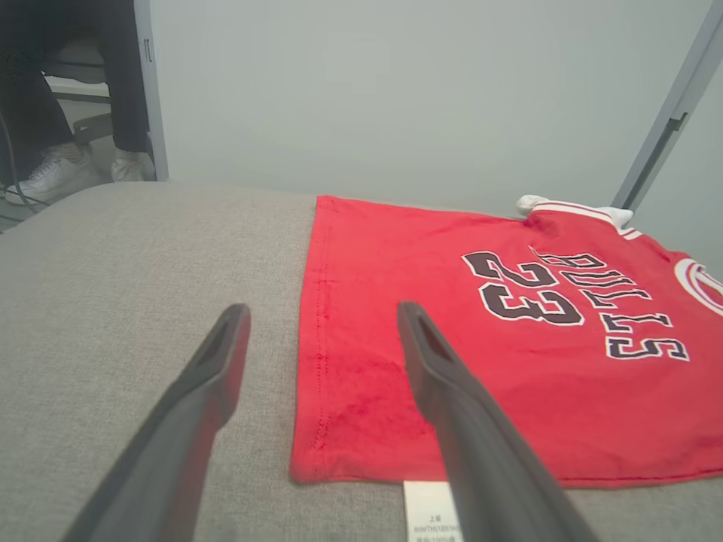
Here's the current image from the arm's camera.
In this picture, how far from the camera is pixel column 614, row 120, in inches?
=> 27.9in
How far is pixel column 202, row 59 from where the picture was taken, in inches?
=> 23.2in
Can you measure pixel column 614, row 120 to pixel column 291, row 491, in inches?
=> 32.5in
